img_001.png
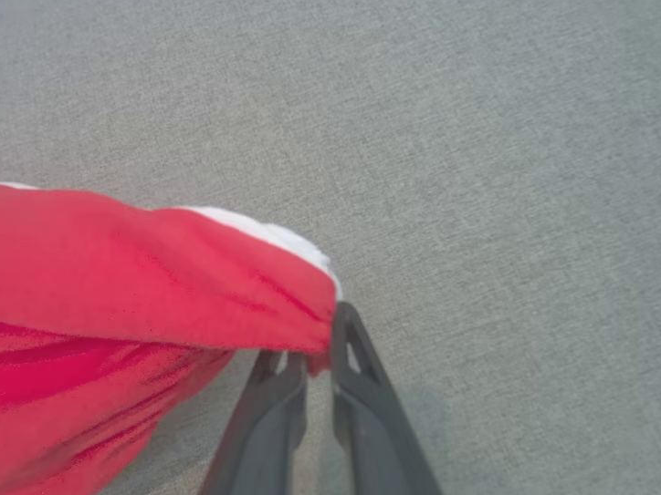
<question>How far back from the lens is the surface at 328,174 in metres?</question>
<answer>That's 0.217m.</answer>
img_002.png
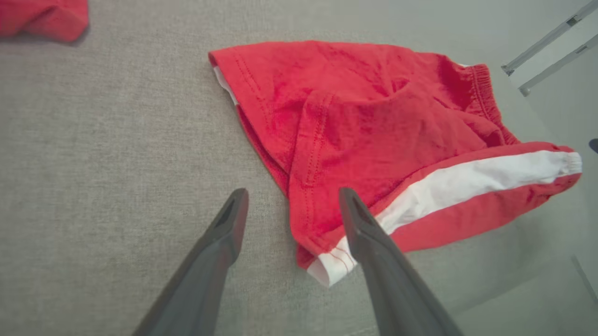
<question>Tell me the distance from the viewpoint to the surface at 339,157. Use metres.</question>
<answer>The depth is 0.162m.</answer>
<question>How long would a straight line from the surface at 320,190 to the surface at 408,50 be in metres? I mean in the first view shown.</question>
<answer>It comes to 0.092m.</answer>
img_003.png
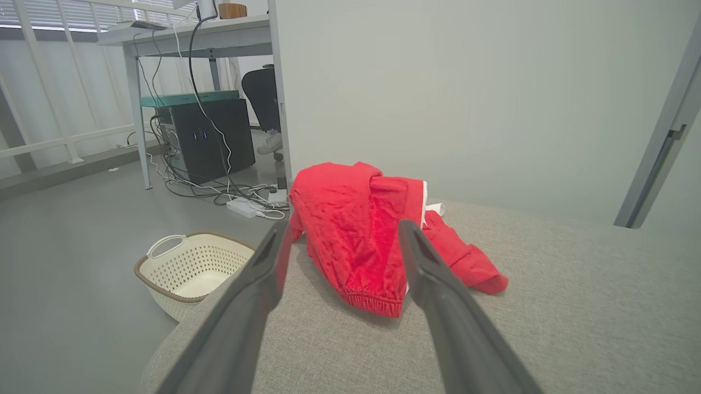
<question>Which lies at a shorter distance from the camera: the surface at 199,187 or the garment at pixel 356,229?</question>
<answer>Closer: the garment at pixel 356,229</answer>
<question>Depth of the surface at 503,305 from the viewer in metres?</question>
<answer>0.264m from the camera.</answer>
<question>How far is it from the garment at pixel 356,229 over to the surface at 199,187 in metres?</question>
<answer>Looks like 1.744m.</answer>
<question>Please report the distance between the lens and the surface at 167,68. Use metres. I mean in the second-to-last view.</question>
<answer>Approximately 0.162m.</answer>
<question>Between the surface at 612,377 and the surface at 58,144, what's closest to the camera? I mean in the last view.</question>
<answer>Looks like the surface at 612,377.</answer>
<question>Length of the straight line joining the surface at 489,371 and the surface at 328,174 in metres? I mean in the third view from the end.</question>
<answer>Straight line: 0.113m.</answer>
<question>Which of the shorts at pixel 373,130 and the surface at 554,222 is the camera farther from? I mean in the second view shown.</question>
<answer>My answer is the surface at 554,222.</answer>
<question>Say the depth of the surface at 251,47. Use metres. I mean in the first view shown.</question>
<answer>Its depth is about 0.247m.</answer>
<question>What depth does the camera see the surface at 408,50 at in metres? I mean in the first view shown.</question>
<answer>It's 0.238m away.</answer>
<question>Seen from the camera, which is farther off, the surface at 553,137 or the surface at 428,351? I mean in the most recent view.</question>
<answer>It's the surface at 553,137.</answer>
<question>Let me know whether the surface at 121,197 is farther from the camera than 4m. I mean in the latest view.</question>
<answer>no</answer>
